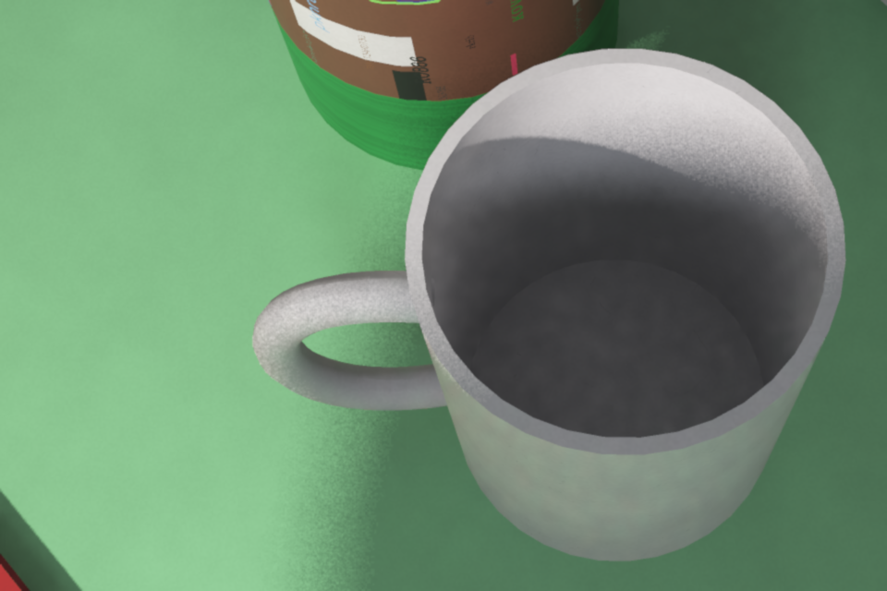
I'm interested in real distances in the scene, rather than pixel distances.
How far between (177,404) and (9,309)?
53 mm

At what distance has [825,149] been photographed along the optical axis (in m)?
0.376

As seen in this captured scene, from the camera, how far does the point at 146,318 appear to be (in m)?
0.378

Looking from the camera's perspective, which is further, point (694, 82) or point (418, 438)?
point (418, 438)

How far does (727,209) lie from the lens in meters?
0.313

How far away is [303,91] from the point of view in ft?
1.298

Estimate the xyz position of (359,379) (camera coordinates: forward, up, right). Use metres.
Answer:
(0.332, -0.019, -0.019)

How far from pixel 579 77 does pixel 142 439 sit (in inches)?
6.08

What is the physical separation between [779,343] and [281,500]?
12.4cm

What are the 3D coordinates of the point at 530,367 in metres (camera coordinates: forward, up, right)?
(0.360, -0.017, 0.021)

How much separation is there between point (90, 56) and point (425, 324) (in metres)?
0.187

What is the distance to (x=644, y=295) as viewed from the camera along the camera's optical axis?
14.29 inches

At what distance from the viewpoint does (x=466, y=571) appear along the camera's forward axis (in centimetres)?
34.8

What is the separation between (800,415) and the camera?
354 millimetres

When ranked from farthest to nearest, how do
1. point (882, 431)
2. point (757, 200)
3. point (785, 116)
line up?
point (882, 431)
point (757, 200)
point (785, 116)

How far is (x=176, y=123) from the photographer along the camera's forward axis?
1.299 feet

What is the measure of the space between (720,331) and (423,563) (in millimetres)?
90

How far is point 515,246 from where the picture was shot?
1.110 feet

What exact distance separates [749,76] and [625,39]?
3.4 cm

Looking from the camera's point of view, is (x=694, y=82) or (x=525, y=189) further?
(x=525, y=189)

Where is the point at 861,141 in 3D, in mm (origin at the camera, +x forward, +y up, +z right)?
(376, 39, 106)

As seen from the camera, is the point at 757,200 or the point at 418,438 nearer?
the point at 757,200

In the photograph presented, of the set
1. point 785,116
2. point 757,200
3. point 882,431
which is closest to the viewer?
point 785,116
